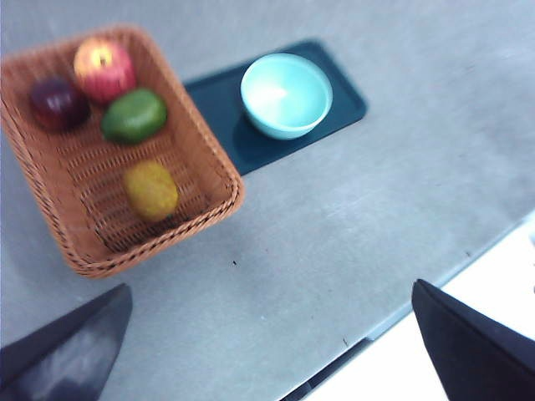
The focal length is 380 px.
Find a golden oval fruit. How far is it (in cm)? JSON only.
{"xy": [151, 189], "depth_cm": 41.4}
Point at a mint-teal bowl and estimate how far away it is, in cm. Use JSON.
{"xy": [286, 93], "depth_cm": 56.3}
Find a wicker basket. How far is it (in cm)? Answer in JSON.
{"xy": [201, 167], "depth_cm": 46.3}
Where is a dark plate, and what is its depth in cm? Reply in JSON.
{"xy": [218, 100], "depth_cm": 55.1}
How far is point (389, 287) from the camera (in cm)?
48.0
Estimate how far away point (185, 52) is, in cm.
57.8
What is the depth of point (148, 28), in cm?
58.1
